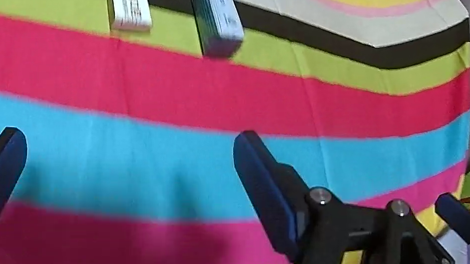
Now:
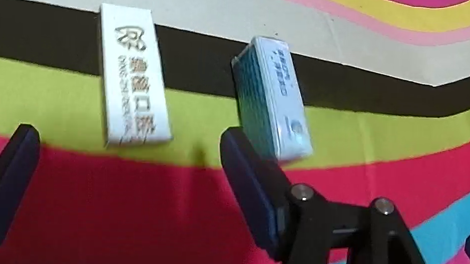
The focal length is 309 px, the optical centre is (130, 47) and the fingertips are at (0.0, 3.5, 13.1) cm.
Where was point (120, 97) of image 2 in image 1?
out of view
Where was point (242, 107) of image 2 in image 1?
[198, 20]
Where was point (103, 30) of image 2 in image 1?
out of view
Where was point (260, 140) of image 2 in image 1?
[209, 30]
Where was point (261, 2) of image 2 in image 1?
out of view
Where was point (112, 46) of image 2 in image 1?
out of view
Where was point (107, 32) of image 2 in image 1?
out of view
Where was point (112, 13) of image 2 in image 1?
out of view
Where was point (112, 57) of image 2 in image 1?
out of view
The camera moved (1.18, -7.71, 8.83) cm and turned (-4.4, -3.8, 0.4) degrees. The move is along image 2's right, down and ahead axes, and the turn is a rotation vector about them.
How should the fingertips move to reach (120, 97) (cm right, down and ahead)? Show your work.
Match in image 1: out of view, so can't triangulate
Depth ≈ 14.2 cm
Right of the camera = (x − centre x) × depth / focal length = (120 − 130) × 14.2 / 309 = -0.5 cm
Down from the camera = (y − centre y) × depth / focal length = (97 − 47) × 14.2 / 309 = 2.3 cm
From the fingertips = (right, down, depth) − fingertips = (-0.5, 2.3, 14.2) − (0.0, 3.5, 13.1) = (-0.5, -1.2, 1.1) cm
Between the fingers? maybe
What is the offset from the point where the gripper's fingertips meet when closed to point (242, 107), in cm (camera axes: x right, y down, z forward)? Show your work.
Match in image 1: (198, 20)
Lens distortion: small
With the camera's turn undone = (198, 20) rotated by (4.4, 3.8, -0.4) degrees = (220, -5)
Parallax in y = -5 − 107 = -112 px
Pixels from centre = -5 − 47 = -52 px
Depth = (focal length × move down − pixels from centre × move ahead) / parallax = (309 × (-7.71) − (-52) × 8.83) / (-112) = (-2382.39 − (-459.16)) / (-112) = -1923.23 / (-112) = 17.2 cm
Right of the camera ≈ 6.6 cm
Down from the camera ≈ 3.6 cm
From the fingertips = (right, down, depth) − fingertips = (6.6, 3.6, 17.2) − (0.0, 3.5, 13.1) = (6.6, 0.1, 4.1) cm
Between the fingers? no
